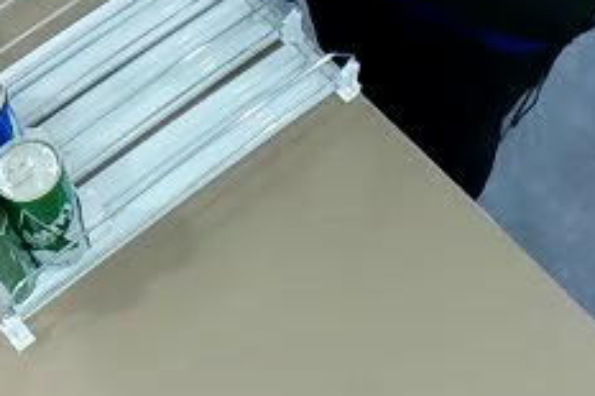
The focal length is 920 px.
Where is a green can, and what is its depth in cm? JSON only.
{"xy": [29, 175], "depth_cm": 62.0}
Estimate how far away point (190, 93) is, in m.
0.811
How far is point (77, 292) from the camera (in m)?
0.734
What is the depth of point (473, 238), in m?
0.775
